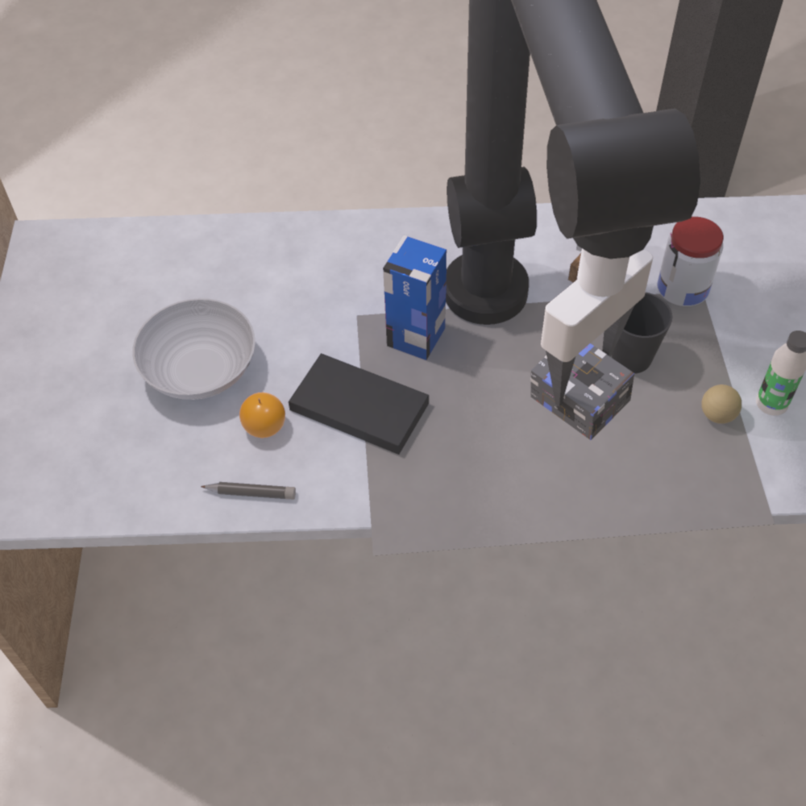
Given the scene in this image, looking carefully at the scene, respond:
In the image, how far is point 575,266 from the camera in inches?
69.42

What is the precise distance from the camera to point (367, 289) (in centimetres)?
179.3

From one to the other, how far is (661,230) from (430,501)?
65.0cm

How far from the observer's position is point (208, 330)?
1.728m

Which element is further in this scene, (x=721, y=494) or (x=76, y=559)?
(x=76, y=559)

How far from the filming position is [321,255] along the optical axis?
1.838 m

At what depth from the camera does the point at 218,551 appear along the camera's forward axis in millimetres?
2219

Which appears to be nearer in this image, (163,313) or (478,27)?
(478,27)

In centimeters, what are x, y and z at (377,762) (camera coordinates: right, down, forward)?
(-4.5, 63.8, 197.1)

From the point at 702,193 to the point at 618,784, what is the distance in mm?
1446

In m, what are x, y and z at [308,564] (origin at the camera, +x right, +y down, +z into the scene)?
(-0.187, 0.320, 2.199)

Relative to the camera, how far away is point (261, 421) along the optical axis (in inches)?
62.41

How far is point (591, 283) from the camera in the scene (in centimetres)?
111.1

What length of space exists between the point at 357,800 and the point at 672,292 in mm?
1018

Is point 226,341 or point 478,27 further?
point 226,341

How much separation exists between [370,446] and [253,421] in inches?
6.81

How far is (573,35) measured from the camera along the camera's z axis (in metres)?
1.061
